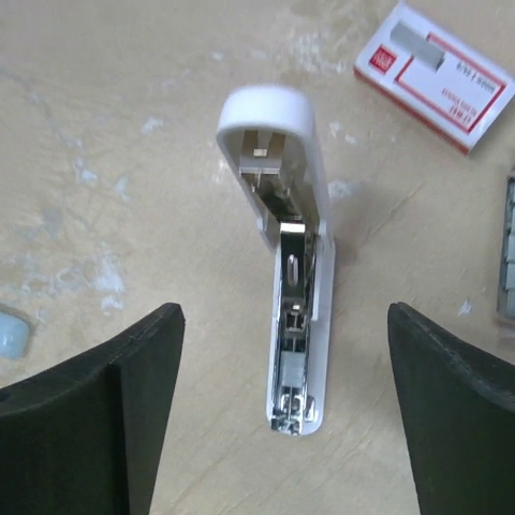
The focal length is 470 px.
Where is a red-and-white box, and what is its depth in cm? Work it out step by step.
Location: (418, 64)
Edge pixels: (375, 33), (495, 119)
Size in the image = sqrt((495 - 375)^2 + (119 - 33)^2) = 148 px
Real size: about 6.8 cm
Depth = focal length * real size / size in the image = 470 * 6.8 / 148 = 21.6 cm
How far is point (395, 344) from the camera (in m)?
0.144
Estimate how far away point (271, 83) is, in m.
0.242
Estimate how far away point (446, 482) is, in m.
0.096
